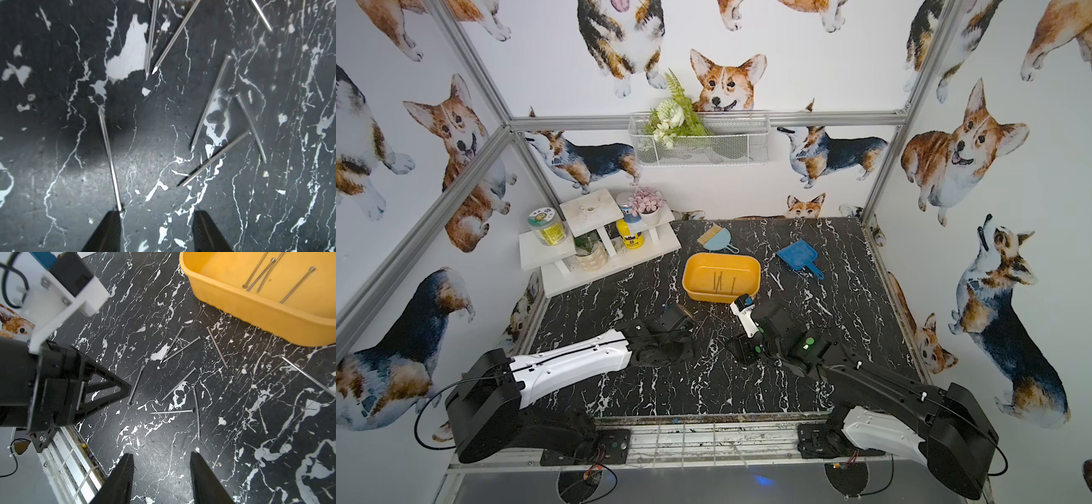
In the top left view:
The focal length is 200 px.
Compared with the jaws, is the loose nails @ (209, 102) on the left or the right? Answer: right
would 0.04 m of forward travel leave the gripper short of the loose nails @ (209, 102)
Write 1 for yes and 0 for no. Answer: 1
